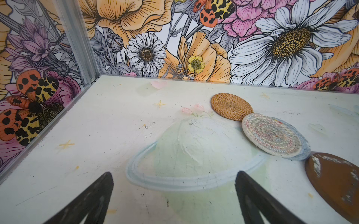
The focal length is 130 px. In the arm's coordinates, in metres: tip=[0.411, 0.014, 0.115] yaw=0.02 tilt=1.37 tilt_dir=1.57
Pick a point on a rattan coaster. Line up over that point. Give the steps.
Rattan coaster: at (231, 106)
Spot straight below the gripper: (168, 221)
Offset right in the image ≈ 0.159 m
Offset up in the image ≈ 0.220 m
Image right, in the arm's axes = (cos(yaw), sin(yaw)) = (cos(0.02), sin(0.02)) = (1.000, 0.020)
Image up, in the arm's axes = (-sin(yaw), cos(yaw)) = (-0.020, 1.000)
Move = offset right × image right + offset up × image up = 0.159 × (1.000, 0.020) + 0.220 × (-0.020, 1.000) = (0.155, 0.223) m
New position = tip + move = (0.411, 0.014) + (0.155, 0.223) = (0.566, 0.237) m
Length of the move = √(0.155² + 0.223²) = 0.272 m
Already lined up (within 0.02 m)? 0.272 ≥ 0.02, so no
